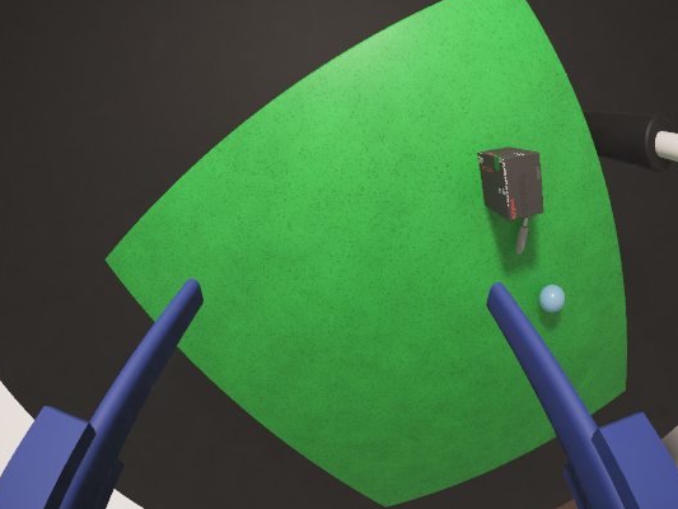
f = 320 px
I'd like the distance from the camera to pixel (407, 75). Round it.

~31 cm

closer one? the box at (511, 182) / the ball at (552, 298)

the box

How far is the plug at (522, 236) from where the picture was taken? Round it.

~36 cm

